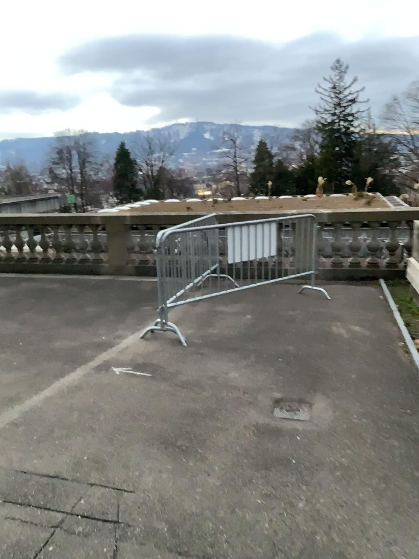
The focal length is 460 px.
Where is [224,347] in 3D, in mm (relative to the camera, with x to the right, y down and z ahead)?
(158, 722, 4543)

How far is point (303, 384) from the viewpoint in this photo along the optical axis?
3729mm

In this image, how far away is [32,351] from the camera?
15.0 ft

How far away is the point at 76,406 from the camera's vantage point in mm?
3414

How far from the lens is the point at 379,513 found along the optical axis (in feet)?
7.50

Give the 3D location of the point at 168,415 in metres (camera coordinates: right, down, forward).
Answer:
(-0.29, 1.00, 3.28)

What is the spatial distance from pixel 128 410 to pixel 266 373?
1233 mm

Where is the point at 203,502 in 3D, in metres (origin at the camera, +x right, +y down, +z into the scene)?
(-0.03, 1.18, 2.39)

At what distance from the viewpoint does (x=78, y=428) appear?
10.2 feet

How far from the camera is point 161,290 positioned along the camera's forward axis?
4.95 meters

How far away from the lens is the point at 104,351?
4.50 metres

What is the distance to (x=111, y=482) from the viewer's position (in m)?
2.55

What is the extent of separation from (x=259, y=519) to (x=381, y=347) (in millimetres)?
2591

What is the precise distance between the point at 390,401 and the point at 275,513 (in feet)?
4.89

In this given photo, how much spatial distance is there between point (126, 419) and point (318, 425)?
131cm

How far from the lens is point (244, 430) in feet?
10.1

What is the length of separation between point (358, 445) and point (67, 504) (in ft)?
5.66
